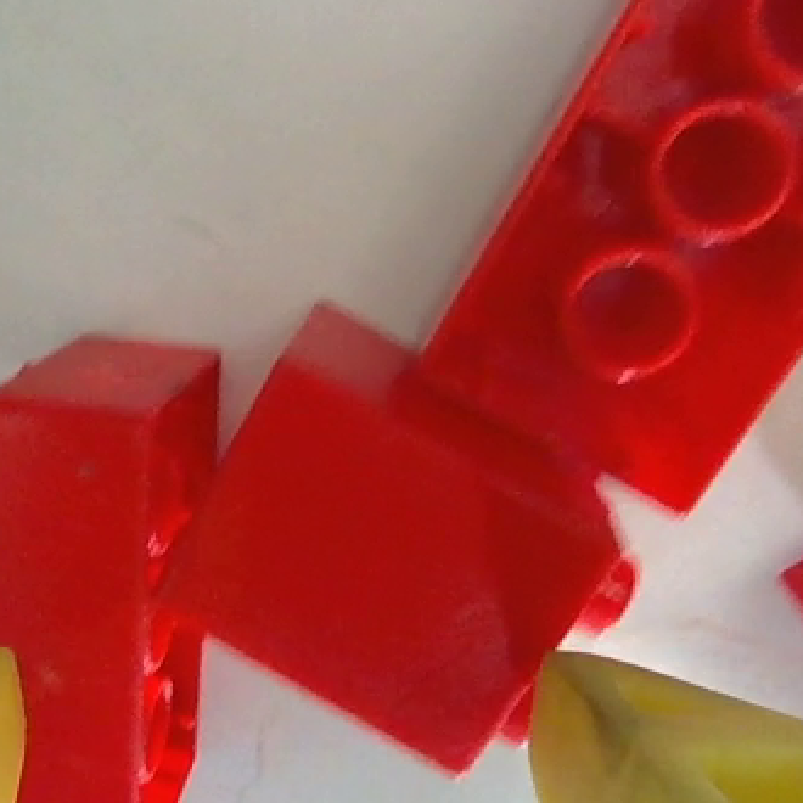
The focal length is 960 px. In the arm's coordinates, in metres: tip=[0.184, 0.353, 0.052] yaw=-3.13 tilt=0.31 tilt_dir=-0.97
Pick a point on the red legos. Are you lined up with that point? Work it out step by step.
Red legos: pixel (392, 538)
Where the gripper would land: (293, 650)
Error right in the picture: about 0.010 m
Error up in the picture: about 0.014 m
Picture right, in the arm's axes = (cos(yaw), sin(yaw)) = (cos(-3.13), sin(-3.13)) = (-1.000, -0.012)
Picture up, in the arm's axes = (-sin(yaw), cos(yaw)) = (0.012, -1.000)
Move = error right * picture right + error up * picture up = 0.010 * (-1.000, -0.012) + 0.014 * (0.012, -1.000) = (-0.010, -0.014) m
New position = tip + move = (0.184, 0.353) + (-0.010, -0.014) = (0.174, 0.339) m
Length of the move = sqrt((-0.010)^2 + (-0.014)^2) = 0.017 m
Lined up (within 0.02 m)? 0.017 < 0.02, so yes
